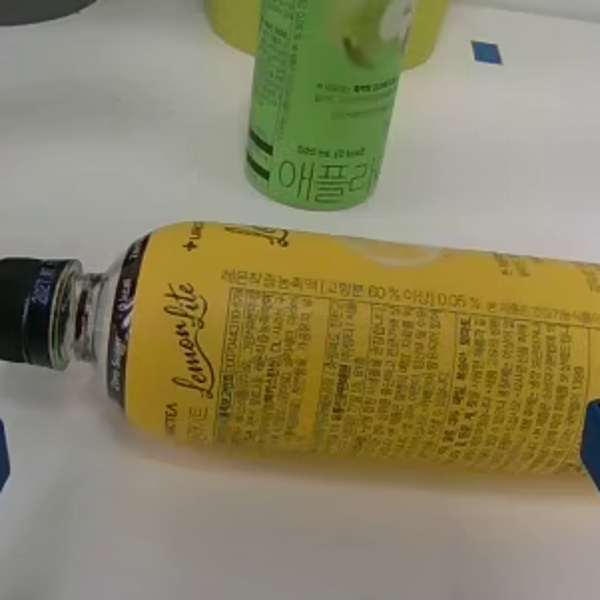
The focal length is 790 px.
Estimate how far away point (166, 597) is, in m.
0.20
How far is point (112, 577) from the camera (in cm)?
20.0
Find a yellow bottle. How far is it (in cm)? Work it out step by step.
Position in the image: (240, 337)
Edges: (341, 458), (365, 240)
Size in pixels = sqrt((365 - 341)^2 + (458 - 240)^2) = 219 px
Physical size ≈ 6.1 cm
Distance = focal length * physical size / size in pixels = 790 * 6.1 / 219 = 22.0 cm
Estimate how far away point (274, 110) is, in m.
0.33
